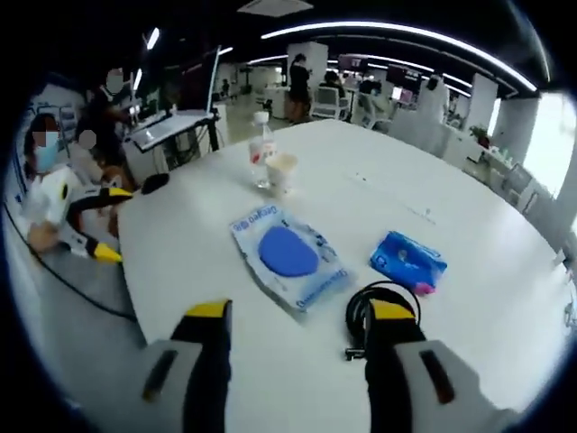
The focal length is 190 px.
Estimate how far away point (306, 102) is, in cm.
303.4
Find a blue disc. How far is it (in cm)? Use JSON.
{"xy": [285, 254], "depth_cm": 29.0}
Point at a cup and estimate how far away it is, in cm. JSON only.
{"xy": [281, 164], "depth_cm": 38.1}
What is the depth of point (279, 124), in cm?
361.0
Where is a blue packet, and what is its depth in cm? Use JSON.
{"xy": [399, 257], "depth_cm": 28.3}
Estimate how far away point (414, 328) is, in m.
0.07
